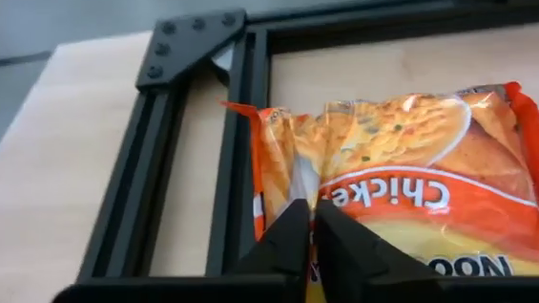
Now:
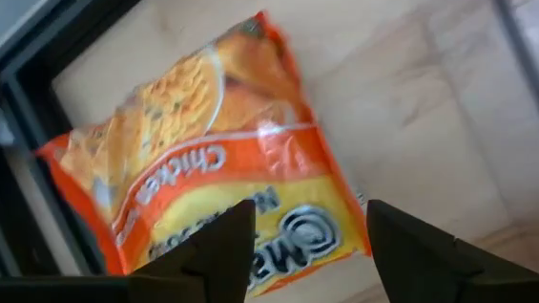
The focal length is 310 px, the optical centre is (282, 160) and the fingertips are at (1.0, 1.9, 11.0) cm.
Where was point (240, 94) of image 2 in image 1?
[487, 145]
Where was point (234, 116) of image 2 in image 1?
[472, 161]
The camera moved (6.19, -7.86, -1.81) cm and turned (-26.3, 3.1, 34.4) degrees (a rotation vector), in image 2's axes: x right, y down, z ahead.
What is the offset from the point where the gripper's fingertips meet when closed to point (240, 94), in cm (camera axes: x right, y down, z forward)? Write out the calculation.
Same point in image 1: (487, 145)
Lens distortion: small
Without the rotation = (487, 145) rotated by (26.3, -3.1, -34.4) degrees = (410, -143)
Parallax in y = -143 - 94 = -237 px
Pixels from centre = -143 - 160 = -303 px
Depth = (focal length * move down - pixels from centre * move ahead) / parallax = (310 * (-7.86) - (-303) * (-1.81)) / (-237) = (-2436.6 - 548.43) / (-237) = -2985.03 / (-237) = 12.6 cm
Right of the camera = (x - centre x) * depth / focal length = (240 - 282) * 12.6 / 310 = -1.7 cm
Down from the camera = (y - centre y) * depth / focal length = (94 - 160) * 12.6 / 310 = -2.7 cm
From the fingertips = (right, down, depth) - fingertips = (-1.7, -2.7, 12.6) - (1.0, 1.9, 11.0) = (-2.7, -4.6, 1.6) cm
Between the fingers? no
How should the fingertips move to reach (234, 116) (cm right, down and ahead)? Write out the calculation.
Same point in image 1: (472, 161)
Lens distortion: small
Without the rotation = (472, 161) rotated by (26.3, -3.1, -34.4) degrees = (402, -110)
Parallax in y = -110 - 116 = -226 px
Pixels from centre = -110 - 160 = -270 px
Depth = (focal length * move down - pixels from centre * move ahead) / parallax = (310 * (-7.86) - (-270) * (-1.81)) / (-226) = (-2436.6 - 488.7) / (-226) = -2925.3 / (-226) = 12.9 cm
Right of the camera = (x - centre x) * depth / focal length = (234 - 282) * 12.9 / 310 = -2.0 cm
Down from the camera = (y - centre y) * depth / focal length = (116 - 160) * 12.9 / 310 = -1.8 cm
From the fingertips = (right, down, depth) - fingertips = (-2.0, -1.8, 12.9) - (1.0, 1.9, 11.0) = (-3.0, -3.7, 1.9) cm
Between the fingers? no
